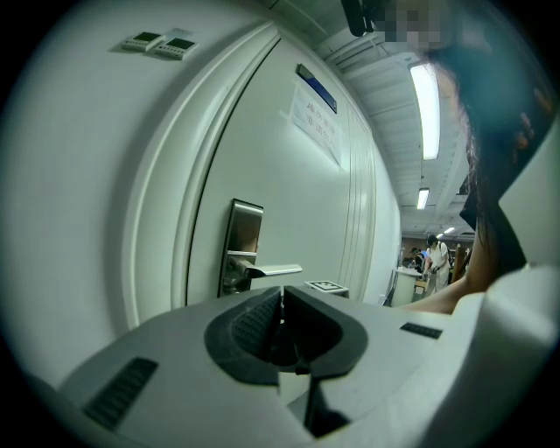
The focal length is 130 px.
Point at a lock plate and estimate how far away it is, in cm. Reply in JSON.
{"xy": [243, 245], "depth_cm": 26.0}
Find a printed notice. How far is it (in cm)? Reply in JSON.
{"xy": [314, 122], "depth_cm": 42.3}
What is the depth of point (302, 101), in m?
0.385
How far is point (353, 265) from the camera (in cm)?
64.6
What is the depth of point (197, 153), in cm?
20.3
